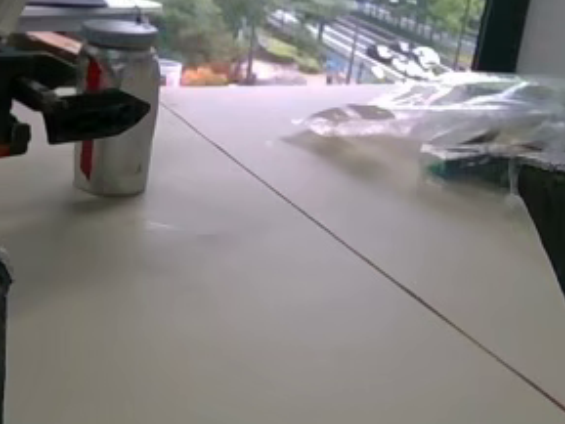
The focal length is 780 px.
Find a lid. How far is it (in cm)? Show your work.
Location: (122, 36)
Endpoints: (83, 35), (155, 35)
Apparent span = 155 - 83 = 72 px
Physical span ~ 4.5 cm
Distance from the camera = focal length * physical span / apparent span = 780 * 4.5 / 72 = 48.8 cm
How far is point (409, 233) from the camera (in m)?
0.513
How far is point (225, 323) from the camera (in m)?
0.372
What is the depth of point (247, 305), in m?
0.390
